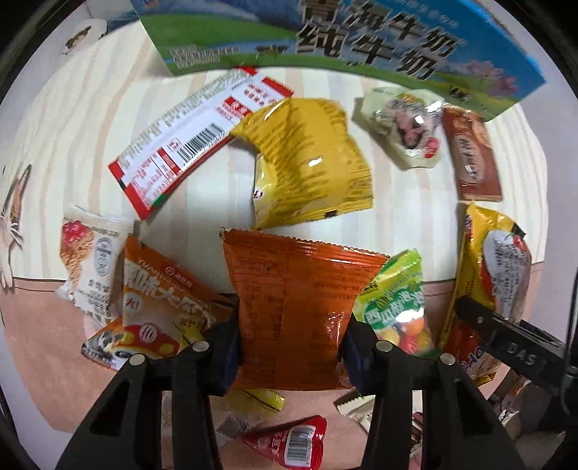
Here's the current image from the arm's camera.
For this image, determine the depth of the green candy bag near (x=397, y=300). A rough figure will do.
about 5in
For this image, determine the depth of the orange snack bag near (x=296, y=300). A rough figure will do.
about 3in
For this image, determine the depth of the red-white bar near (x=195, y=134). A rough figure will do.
about 5in
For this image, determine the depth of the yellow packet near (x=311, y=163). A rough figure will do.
about 4in
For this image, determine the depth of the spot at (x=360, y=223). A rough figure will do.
about 5in
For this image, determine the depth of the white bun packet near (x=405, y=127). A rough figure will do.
about 5in
